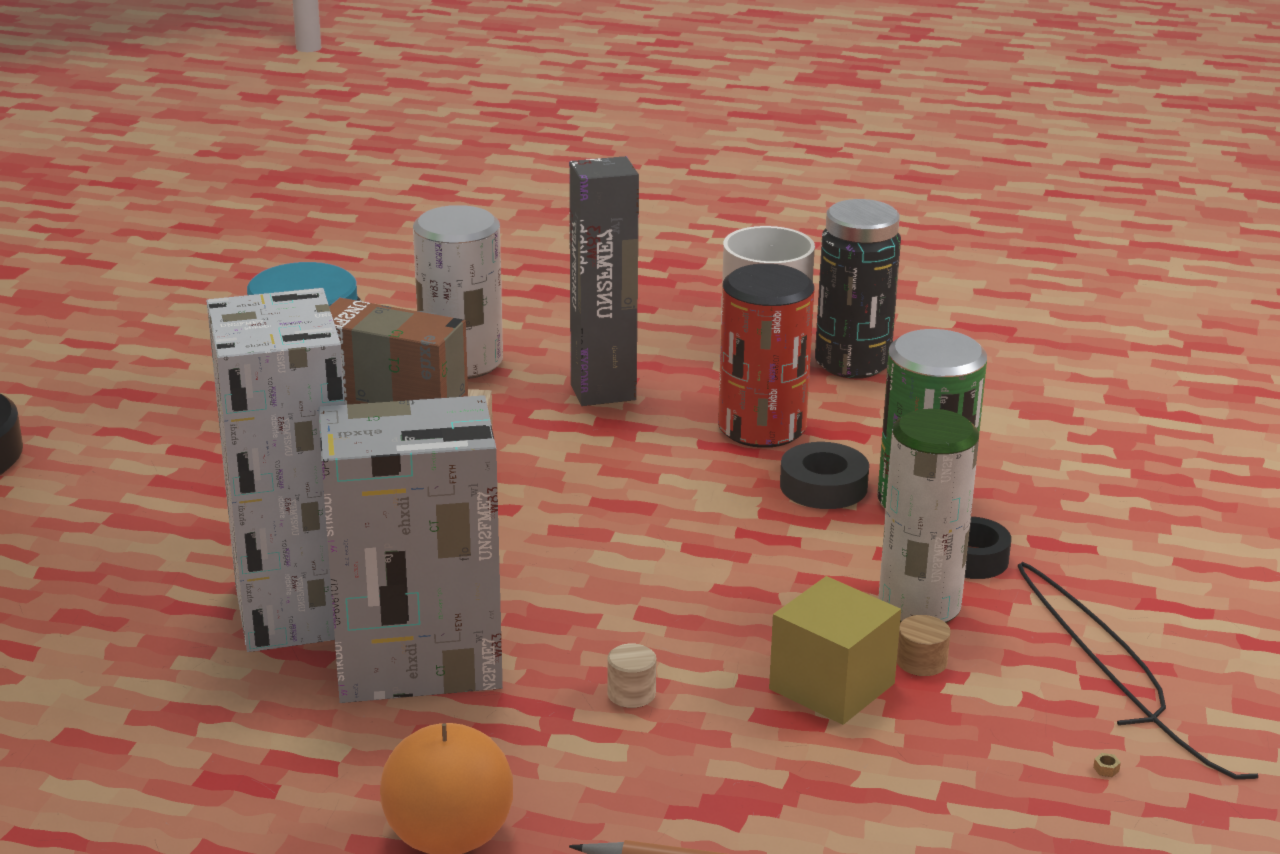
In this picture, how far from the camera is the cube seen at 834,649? 1.18m or so.
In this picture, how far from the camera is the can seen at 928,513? 1.24m or so.
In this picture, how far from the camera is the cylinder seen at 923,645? 1.23m or so.
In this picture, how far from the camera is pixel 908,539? 1.26m or so.
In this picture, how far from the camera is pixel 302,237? 1.82m or so.
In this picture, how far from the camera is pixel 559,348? 1.63m or so.
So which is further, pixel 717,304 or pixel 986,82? That's pixel 986,82.
